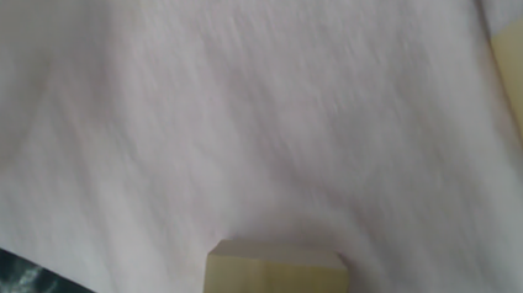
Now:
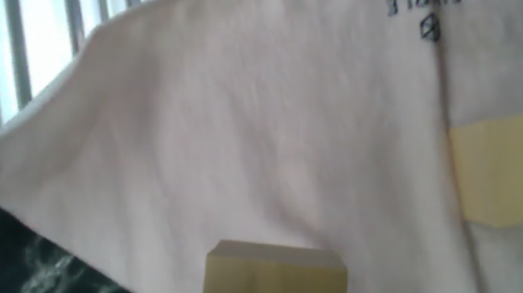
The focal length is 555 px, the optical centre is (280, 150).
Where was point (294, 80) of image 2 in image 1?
[283, 5]
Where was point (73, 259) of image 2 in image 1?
[40, 271]
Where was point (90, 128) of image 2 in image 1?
[35, 104]
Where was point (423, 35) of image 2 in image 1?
out of view
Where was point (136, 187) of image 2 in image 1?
[104, 170]
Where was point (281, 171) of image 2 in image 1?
[284, 123]
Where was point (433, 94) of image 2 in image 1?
out of view
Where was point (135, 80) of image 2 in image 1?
[81, 35]
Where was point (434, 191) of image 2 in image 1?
[484, 119]
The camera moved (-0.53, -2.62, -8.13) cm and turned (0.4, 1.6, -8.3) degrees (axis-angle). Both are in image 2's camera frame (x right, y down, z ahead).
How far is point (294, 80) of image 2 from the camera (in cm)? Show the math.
In image 1: (283, 5)
Lens distortion: small
With the camera's turn undone = (283, 5) rotated by (-0.4, -1.6, 8.3) degrees = (288, 10)
Parallax in y = 10 - 80 = -70 px
Pixels from centre = 10 - 150 = -140 px
Depth = (focal length × move down - pixels from centre × move ahead) / parallax = (555 × (-2.62) - (-140) × (-8.13)) / (-70) = (-1454.1 - 1138.2) / (-70) = -2592.3 / (-70) = 37.0 cm
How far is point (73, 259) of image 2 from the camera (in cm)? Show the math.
In image 1: (40, 271)
Lens distortion: small
With the camera's turn undone = (40, 271) rotated by (-0.4, -1.6, 8.3) degrees = (6, 239)
Parallax in x = 6 - 73 = -67 px
Pixels from centre = 6 - 280 = -274 px
Depth = (focal length × move right - pixels from centre × move ahead) / parallax = (555 × (-0.53) - (-274) × (-8.13)) / (-67) = (-294.15 - 2227.62) / (-67) = -2521.77 / (-67) = 37.6 cm
